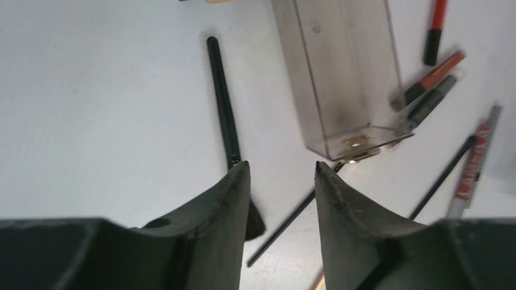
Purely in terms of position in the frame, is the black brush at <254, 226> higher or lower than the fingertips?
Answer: lower
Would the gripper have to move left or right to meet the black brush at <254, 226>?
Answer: left
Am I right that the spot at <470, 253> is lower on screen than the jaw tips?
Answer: yes
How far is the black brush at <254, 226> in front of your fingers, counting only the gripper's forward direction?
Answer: 26 millimeters
